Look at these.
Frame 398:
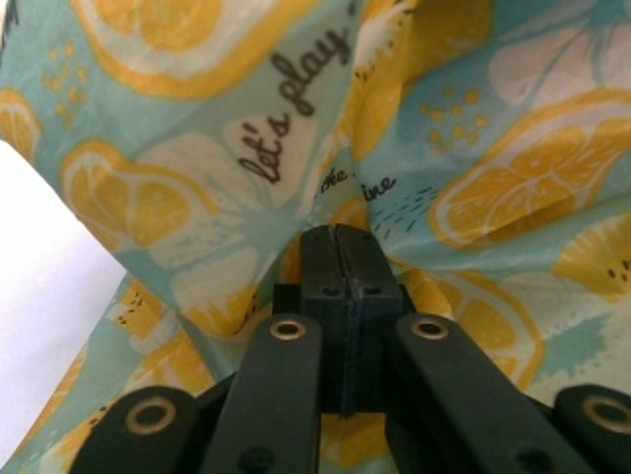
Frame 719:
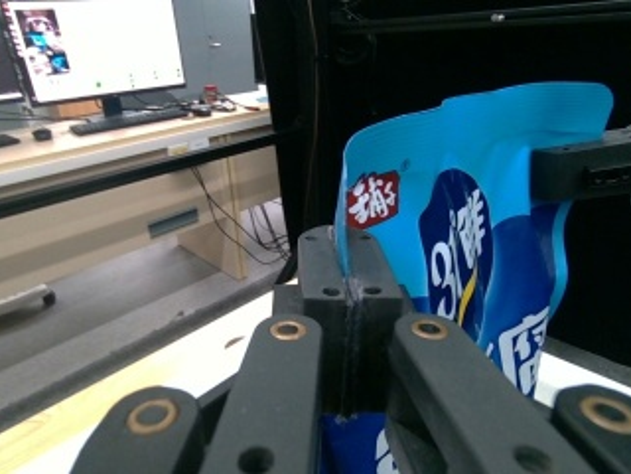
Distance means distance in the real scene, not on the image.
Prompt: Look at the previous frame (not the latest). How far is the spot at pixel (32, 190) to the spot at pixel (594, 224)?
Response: I'd say 8.1 in.

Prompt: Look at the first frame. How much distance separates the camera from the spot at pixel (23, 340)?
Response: It's 5.6 in away.

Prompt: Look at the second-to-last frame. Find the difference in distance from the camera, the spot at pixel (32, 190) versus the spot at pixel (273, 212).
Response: Approximately 3.8 in.

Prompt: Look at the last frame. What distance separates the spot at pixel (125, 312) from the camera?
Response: 68.1 in from the camera.

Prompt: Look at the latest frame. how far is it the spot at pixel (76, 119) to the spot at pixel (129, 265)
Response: Roughly 29.1 in.

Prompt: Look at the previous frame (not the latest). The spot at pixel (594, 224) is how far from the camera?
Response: The camera is 4.7 in from the spot at pixel (594, 224).

